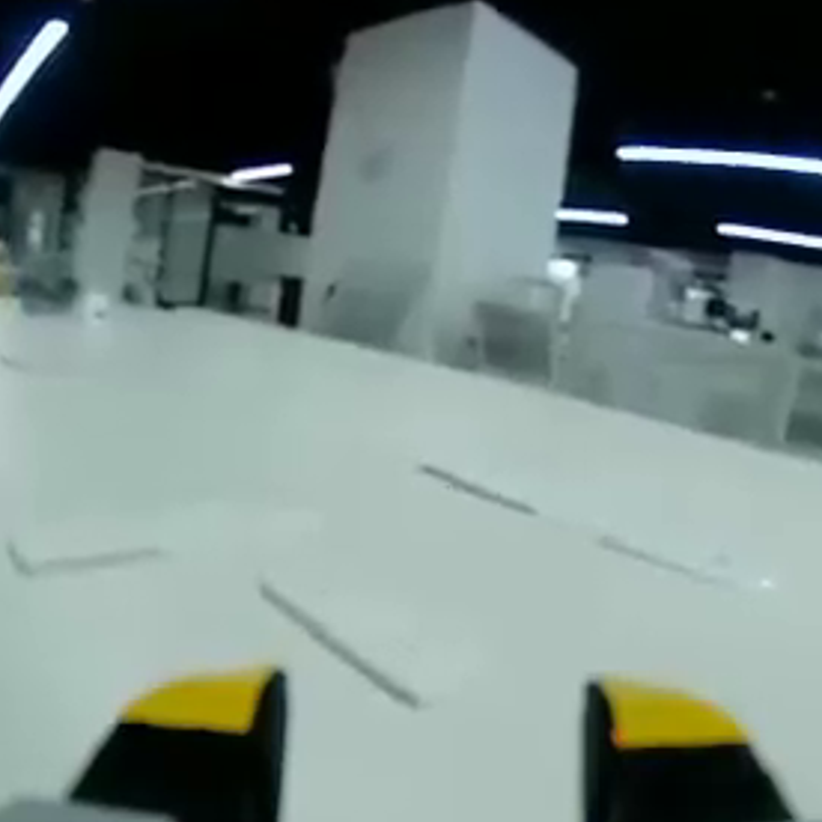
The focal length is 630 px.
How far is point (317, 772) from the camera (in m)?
0.16
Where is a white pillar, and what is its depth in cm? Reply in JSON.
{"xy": [445, 162], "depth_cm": 302.2}
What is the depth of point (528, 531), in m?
0.39
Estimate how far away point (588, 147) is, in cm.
468.7
